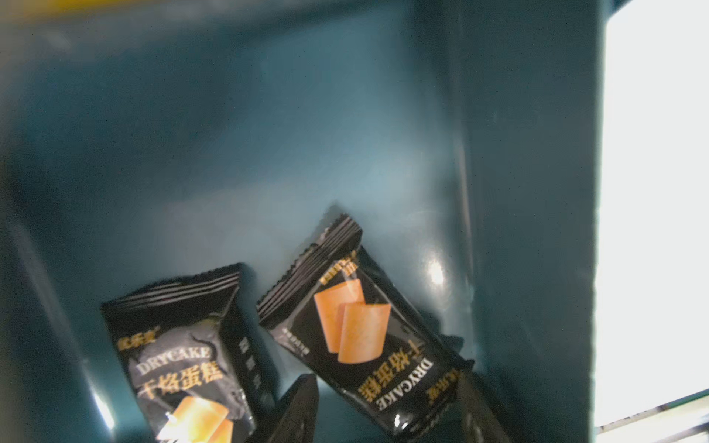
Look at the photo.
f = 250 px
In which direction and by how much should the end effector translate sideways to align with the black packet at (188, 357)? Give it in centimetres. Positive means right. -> -7.8
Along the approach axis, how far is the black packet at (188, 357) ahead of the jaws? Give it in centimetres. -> 1.2
